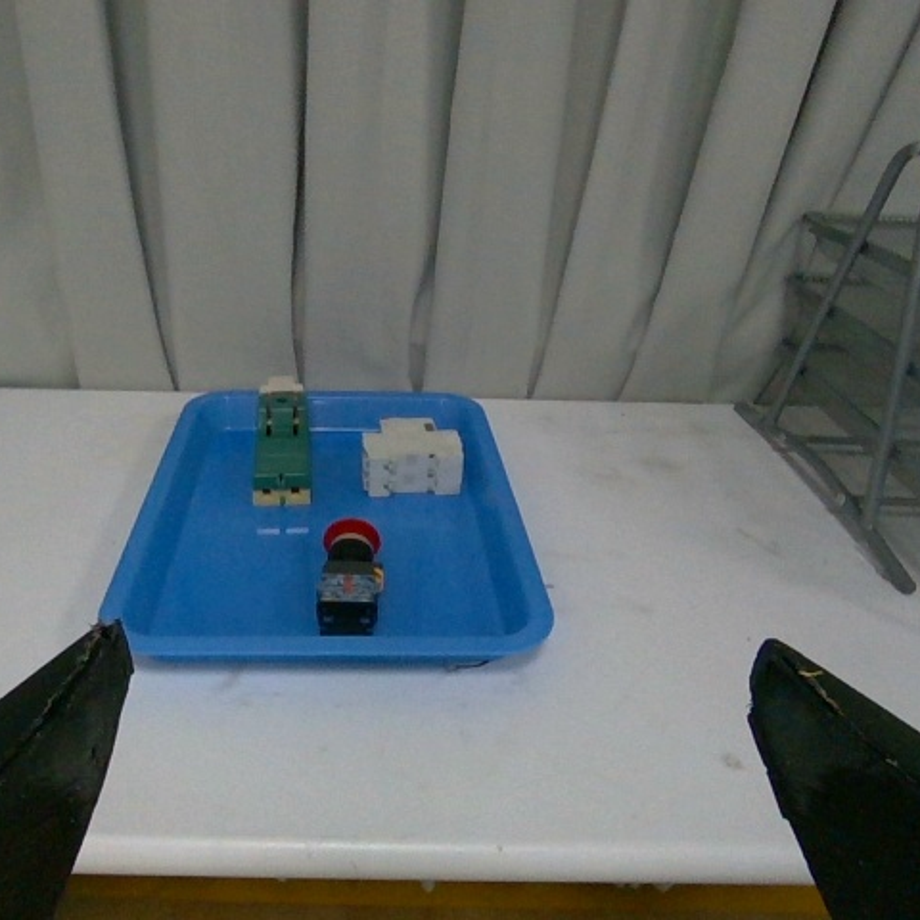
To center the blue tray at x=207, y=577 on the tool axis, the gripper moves 0.109 m left and 0.250 m down.
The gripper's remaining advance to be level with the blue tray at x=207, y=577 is 0.333 m.
